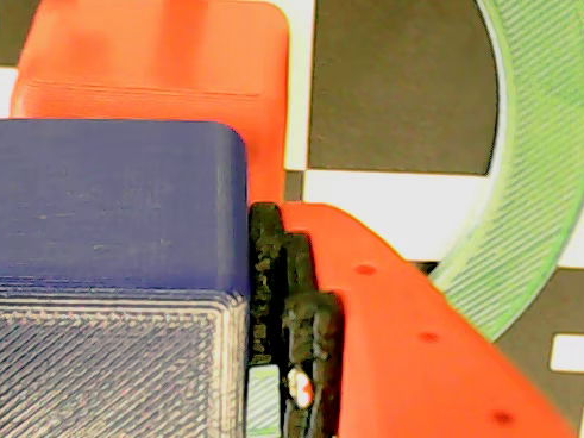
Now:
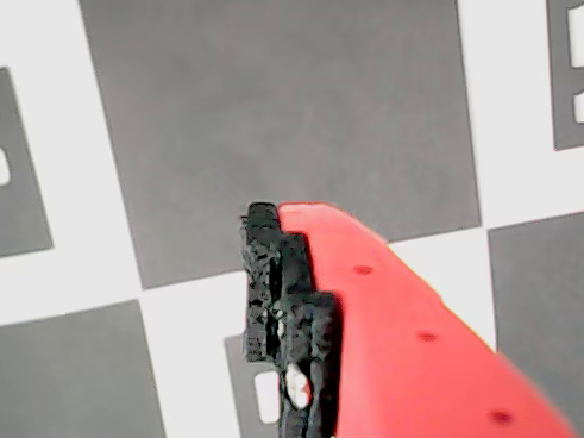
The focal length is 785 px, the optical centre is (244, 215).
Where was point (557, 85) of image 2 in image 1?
out of view
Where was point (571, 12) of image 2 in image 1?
out of view
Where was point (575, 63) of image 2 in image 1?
out of view
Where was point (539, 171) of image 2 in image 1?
out of view
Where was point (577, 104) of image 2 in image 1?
out of view
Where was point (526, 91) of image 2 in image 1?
out of view
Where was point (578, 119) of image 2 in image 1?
out of view
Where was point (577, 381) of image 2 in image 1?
out of view
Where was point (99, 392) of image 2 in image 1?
out of view
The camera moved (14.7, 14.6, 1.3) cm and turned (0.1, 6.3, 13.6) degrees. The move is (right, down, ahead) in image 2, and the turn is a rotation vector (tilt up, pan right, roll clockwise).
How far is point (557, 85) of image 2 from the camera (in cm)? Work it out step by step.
Same point in image 1: out of view, so can't triangulate
Estimated depth ≈ 16.7 cm
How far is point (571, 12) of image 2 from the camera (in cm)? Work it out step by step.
Same point in image 1: out of view, so can't triangulate
Estimated depth ≈ 16.1 cm
